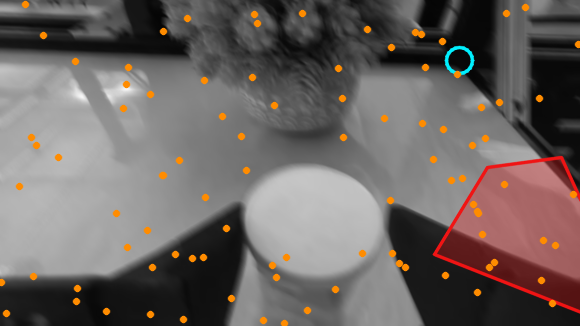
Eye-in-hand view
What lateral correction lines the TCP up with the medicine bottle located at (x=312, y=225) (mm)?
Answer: left by 4 millimetres
